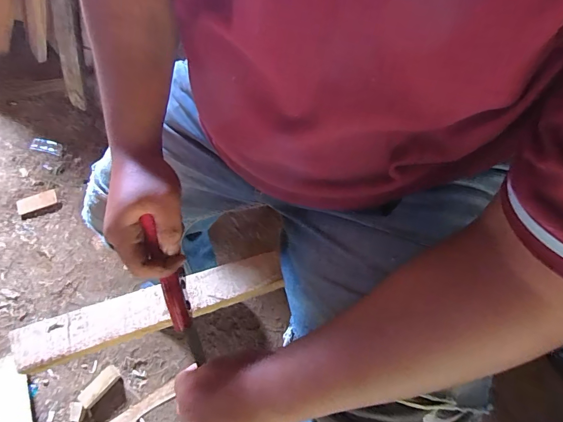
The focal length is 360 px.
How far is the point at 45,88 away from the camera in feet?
4.205

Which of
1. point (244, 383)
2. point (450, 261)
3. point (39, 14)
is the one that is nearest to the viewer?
point (450, 261)

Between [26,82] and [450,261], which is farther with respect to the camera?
[26,82]

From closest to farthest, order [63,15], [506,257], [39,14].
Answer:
1. [506,257]
2. [63,15]
3. [39,14]

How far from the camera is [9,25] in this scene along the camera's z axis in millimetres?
1248

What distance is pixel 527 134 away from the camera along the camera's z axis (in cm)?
19.7

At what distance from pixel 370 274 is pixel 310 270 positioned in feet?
0.255

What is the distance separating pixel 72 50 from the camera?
102.0cm

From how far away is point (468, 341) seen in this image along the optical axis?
227 millimetres

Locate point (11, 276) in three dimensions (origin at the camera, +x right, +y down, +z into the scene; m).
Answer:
(-0.806, 0.195, 1.094)

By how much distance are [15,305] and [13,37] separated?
91.7 centimetres

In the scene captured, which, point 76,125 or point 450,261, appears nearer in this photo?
point 450,261

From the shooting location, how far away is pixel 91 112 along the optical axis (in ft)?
4.110

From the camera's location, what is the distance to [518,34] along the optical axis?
149 millimetres

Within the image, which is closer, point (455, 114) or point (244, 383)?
point (455, 114)

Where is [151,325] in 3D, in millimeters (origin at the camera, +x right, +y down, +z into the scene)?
(-165, 144, 467)

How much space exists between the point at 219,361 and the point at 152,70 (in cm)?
29.2

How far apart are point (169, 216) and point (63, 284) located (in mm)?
955

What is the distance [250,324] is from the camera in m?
1.009

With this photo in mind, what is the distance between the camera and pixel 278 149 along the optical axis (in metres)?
0.294

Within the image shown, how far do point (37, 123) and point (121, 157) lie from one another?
1181 mm

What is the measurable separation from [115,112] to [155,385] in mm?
879

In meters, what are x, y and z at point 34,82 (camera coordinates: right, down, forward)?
(-0.881, -0.462, 1.276)
